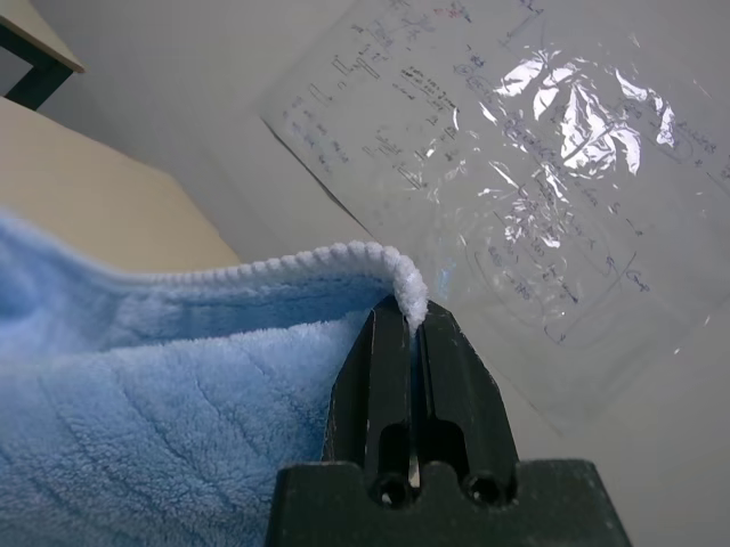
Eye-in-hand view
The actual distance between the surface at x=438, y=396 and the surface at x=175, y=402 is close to 7.7 cm.
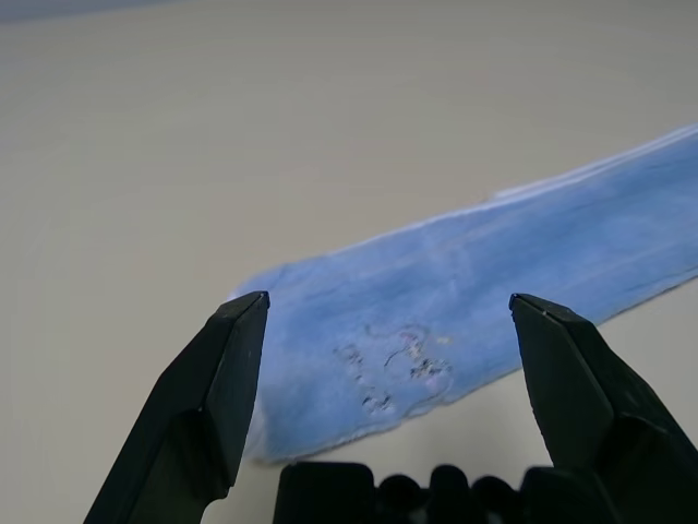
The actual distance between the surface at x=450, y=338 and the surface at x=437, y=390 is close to 2.0 cm.
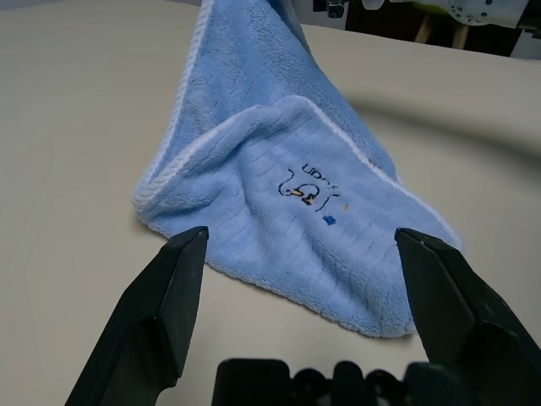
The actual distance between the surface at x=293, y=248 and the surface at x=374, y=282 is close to 6.3 cm.
